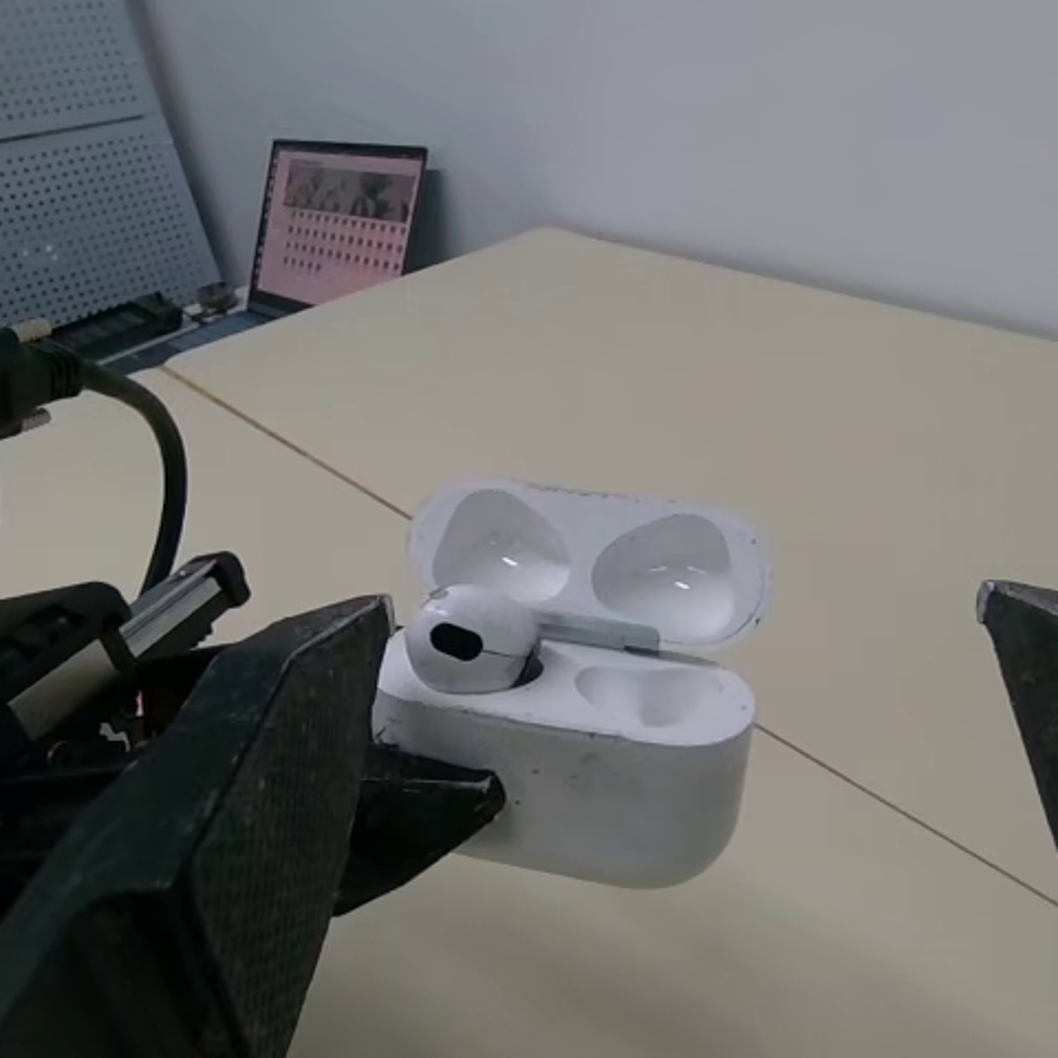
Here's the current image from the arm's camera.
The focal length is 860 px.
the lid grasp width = 18 millimeters
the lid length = 54 millimeters
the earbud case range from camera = 112 millimeters
